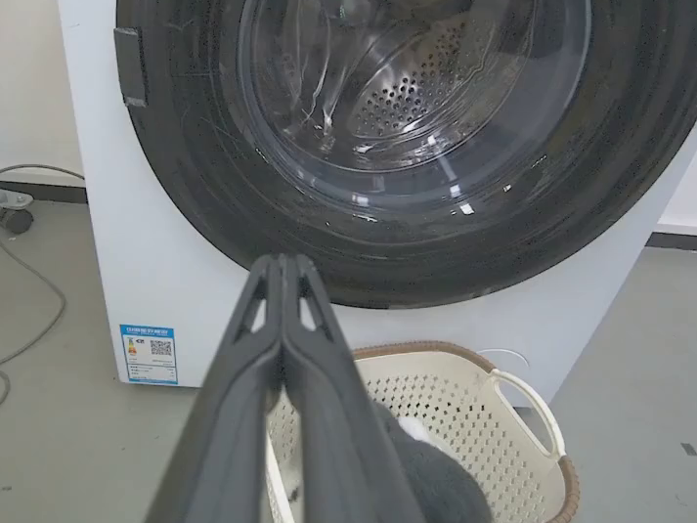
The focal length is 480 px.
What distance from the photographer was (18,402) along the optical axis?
2.060ft

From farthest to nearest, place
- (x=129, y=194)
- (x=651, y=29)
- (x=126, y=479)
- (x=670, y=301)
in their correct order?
(x=670, y=301), (x=126, y=479), (x=129, y=194), (x=651, y=29)

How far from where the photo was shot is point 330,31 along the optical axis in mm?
443

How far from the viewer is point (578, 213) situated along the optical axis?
0.484 m

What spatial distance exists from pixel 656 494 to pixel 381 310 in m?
0.474

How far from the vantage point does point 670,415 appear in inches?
31.51

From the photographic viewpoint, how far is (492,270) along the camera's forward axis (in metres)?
0.518

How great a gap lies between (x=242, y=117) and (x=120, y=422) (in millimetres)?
455

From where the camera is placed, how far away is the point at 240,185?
455 millimetres

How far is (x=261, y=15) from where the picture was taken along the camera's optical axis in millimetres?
411

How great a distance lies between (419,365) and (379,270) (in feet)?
0.573

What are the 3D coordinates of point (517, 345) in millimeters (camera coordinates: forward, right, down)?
(646, 214, 108)

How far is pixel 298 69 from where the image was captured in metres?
0.459

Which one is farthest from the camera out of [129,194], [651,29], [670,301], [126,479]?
[670,301]

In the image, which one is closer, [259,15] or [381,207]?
[259,15]

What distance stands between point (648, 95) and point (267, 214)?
0.351 metres

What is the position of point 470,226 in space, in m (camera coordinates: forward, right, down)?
(0.503, 0.122, -0.036)

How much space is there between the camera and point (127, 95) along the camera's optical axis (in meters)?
0.382

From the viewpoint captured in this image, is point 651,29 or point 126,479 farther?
point 126,479

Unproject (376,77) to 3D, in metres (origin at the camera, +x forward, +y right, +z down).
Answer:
(0.477, 0.028, -0.184)

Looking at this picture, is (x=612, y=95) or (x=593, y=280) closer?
(x=612, y=95)

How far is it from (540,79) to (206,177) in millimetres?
331

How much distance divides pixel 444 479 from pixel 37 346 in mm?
627
